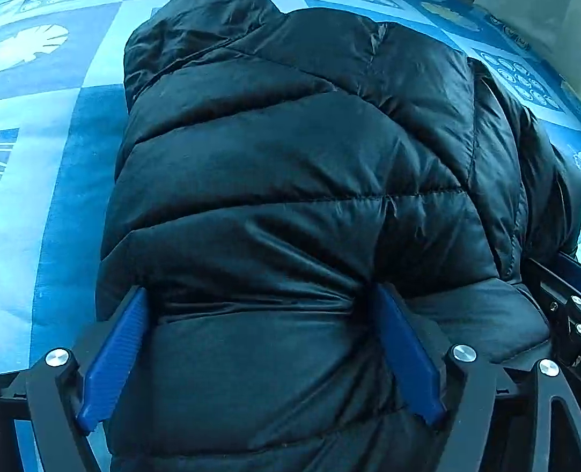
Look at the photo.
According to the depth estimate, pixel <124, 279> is 11 cm from the camera.
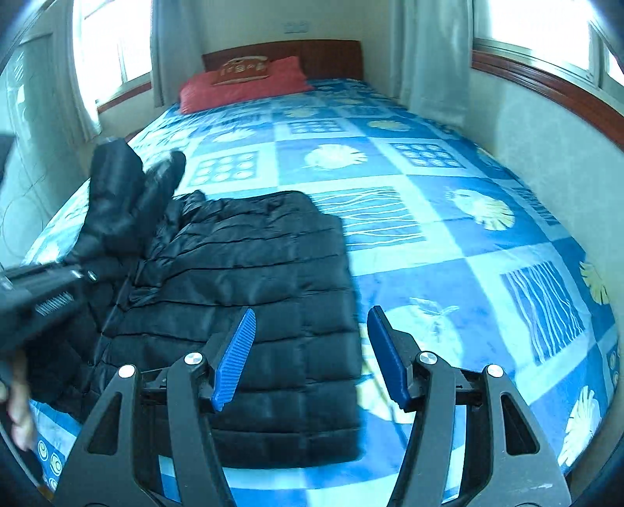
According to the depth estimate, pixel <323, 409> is 16 cm from the camera.
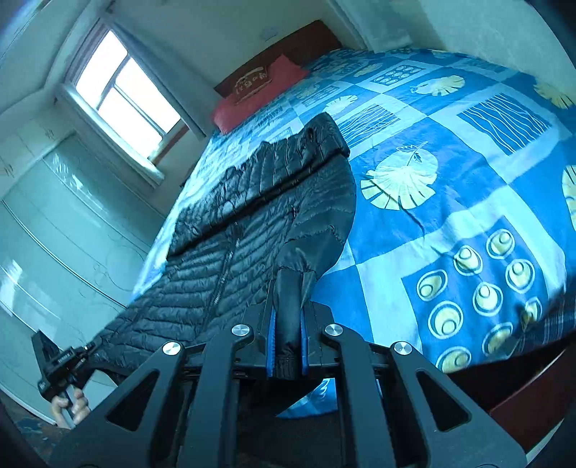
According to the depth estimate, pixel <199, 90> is 158 cm from the camera.
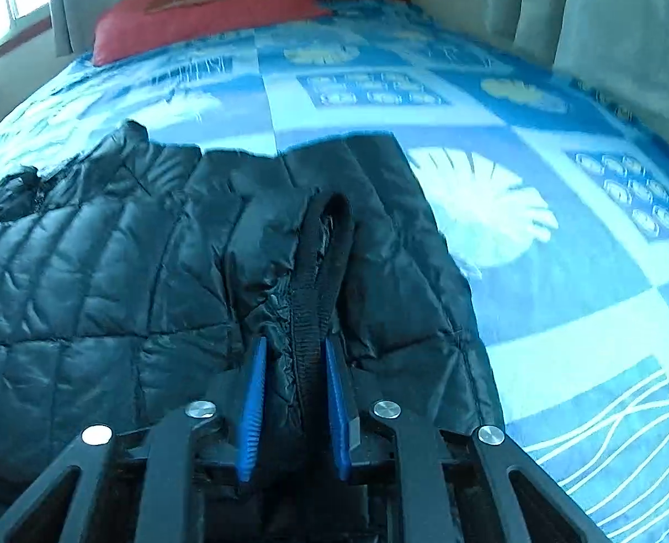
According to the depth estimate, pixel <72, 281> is 15 cm from the camera.
